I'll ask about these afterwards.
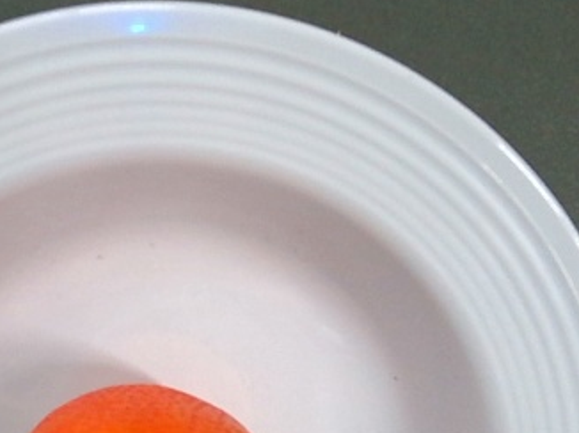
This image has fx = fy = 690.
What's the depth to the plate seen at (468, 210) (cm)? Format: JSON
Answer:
{"estimate_cm": 15.6}
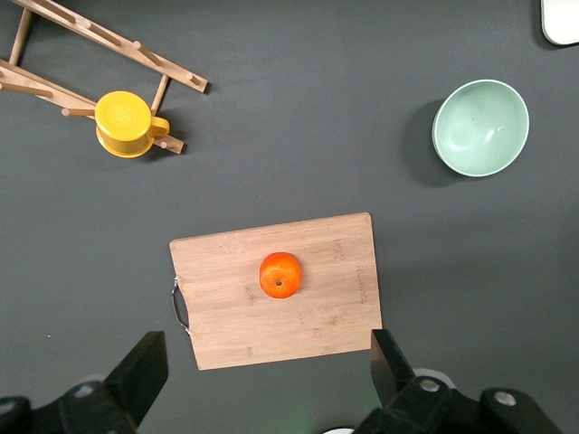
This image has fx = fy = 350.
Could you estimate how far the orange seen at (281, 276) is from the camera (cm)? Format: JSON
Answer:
{"estimate_cm": 51.8}
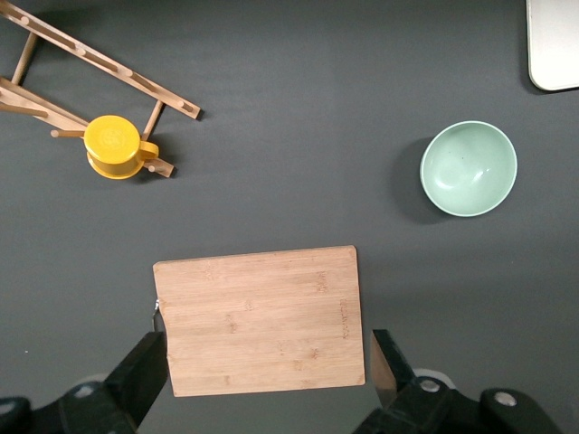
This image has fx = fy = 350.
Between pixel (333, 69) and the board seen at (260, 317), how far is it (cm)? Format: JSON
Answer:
{"estimate_cm": 40.8}
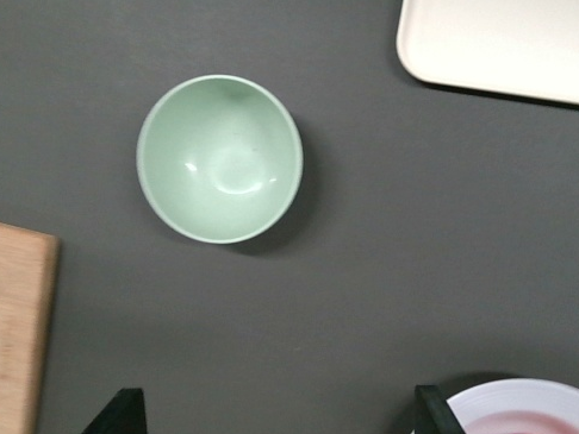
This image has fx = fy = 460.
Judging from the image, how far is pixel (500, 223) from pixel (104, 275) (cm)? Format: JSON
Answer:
{"estimate_cm": 37.6}
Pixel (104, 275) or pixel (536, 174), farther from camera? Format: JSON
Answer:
{"estimate": "pixel (104, 275)"}
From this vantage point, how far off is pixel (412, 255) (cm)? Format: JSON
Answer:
{"estimate_cm": 41.2}
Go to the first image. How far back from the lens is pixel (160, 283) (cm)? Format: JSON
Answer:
{"estimate_cm": 16.8}
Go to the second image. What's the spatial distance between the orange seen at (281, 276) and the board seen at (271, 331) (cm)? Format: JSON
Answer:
{"estimate_cm": 13.7}
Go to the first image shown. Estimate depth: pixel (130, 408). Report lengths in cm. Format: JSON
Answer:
{"estimate_cm": 13.0}
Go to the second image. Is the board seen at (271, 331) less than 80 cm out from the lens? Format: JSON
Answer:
{"estimate": true}
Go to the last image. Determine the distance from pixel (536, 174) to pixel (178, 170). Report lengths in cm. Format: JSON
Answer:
{"estimate_cm": 31.4}
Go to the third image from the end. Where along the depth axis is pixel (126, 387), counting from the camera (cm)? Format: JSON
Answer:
{"estimate_cm": 11.5}
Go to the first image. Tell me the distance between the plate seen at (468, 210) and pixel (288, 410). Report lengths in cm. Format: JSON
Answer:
{"estimate_cm": 6.6}
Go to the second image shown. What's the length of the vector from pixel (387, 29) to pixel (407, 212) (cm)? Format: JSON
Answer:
{"estimate_cm": 28.2}
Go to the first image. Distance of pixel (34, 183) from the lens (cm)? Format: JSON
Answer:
{"estimate_cm": 14.6}
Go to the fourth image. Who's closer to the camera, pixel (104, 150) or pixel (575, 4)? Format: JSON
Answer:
{"estimate": "pixel (575, 4)"}
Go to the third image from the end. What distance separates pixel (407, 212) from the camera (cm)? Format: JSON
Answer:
{"estimate_cm": 57.3}
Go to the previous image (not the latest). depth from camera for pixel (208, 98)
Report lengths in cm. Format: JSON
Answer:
{"estimate_cm": 54.3}
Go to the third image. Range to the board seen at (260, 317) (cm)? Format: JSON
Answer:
{"estimate_cm": 57.5}
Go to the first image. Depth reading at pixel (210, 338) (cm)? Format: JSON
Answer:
{"estimate_cm": 17.1}
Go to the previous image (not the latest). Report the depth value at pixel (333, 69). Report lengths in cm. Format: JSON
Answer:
{"estimate_cm": 53.2}
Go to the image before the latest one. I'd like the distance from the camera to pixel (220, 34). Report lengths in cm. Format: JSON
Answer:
{"estimate_cm": 53.0}
